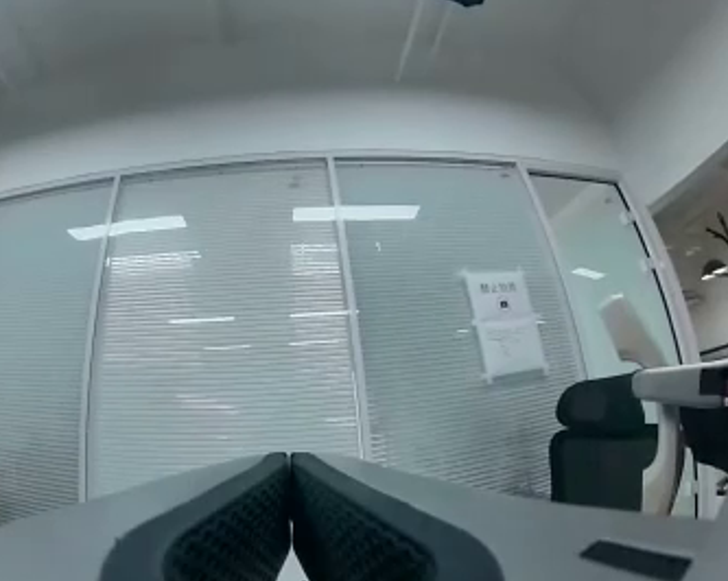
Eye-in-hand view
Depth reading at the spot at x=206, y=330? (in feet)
It's about 3.7 ft away.

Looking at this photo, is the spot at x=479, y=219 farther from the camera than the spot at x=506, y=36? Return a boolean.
False

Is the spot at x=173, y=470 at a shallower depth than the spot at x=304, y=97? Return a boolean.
True

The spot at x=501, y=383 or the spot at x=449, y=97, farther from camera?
The spot at x=449, y=97 lies farther out.

